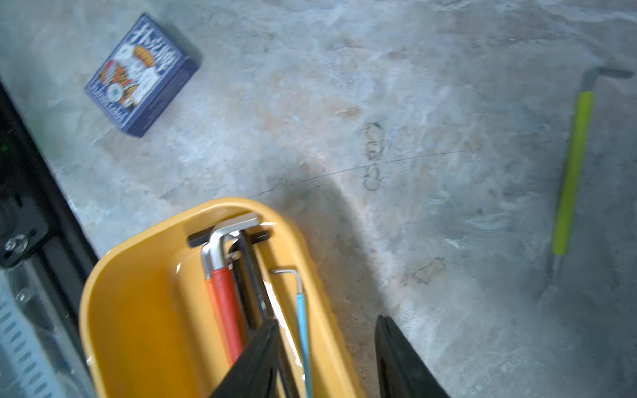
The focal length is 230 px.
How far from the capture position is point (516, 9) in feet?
0.60

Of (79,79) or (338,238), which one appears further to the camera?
(79,79)

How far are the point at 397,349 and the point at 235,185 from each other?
0.18 m

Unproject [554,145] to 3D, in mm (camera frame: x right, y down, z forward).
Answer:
(187, -39, 180)

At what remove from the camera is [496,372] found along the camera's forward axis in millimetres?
184

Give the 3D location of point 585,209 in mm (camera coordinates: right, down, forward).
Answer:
(208, 8, 177)

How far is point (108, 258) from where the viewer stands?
162 mm

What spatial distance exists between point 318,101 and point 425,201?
4.79 inches

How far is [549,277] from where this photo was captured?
0.18m

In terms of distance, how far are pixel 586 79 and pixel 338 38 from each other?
200 mm

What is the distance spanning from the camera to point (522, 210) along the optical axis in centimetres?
18.2

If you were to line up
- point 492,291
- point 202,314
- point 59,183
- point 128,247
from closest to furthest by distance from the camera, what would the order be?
point 128,247, point 492,291, point 202,314, point 59,183

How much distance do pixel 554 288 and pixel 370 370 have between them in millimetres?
159

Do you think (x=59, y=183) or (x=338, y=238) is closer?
(x=338, y=238)

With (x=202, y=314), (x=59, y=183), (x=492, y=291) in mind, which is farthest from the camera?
(x=59, y=183)

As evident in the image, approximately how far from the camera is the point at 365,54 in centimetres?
20.0

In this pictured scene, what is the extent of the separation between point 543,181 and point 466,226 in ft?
0.22

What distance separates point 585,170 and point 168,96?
358mm

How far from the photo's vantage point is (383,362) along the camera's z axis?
85 millimetres

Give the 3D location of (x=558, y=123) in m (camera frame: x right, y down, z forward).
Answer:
(0.191, -0.056, 0.180)

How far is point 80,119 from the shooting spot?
0.766ft

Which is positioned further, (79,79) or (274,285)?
(79,79)

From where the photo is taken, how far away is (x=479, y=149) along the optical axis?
187mm
